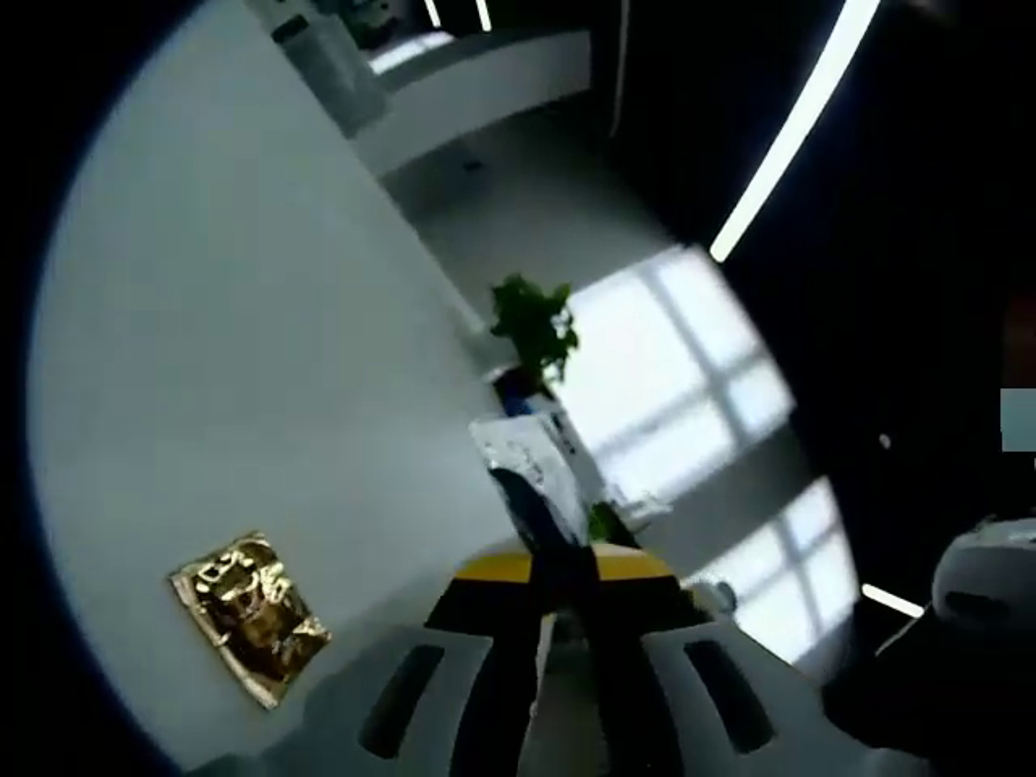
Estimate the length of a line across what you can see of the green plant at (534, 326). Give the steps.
Physical span ≈ 30.1 cm
Edge pixels: (533, 374), (536, 285)
Span in pixels = √((536 − 533)² + (374 − 285)²) = 89 px
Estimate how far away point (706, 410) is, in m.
2.302
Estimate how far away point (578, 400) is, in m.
2.389
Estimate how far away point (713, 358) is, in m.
2.362
